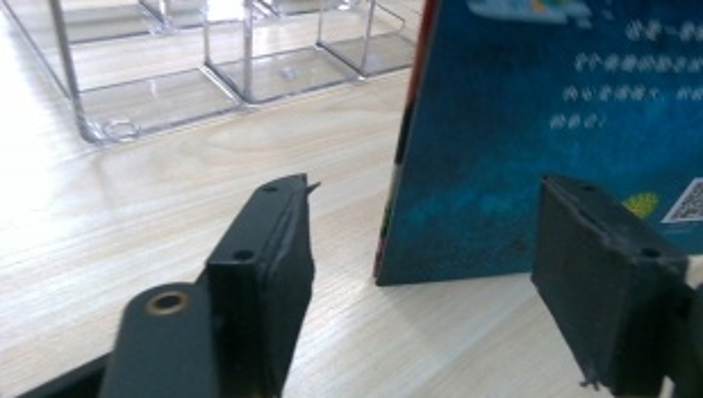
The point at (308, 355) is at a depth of 166mm.
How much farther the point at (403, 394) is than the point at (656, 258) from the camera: 101mm.
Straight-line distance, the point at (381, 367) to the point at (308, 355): 24mm.
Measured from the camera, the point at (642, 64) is 142mm away.
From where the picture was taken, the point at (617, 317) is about 63mm away.
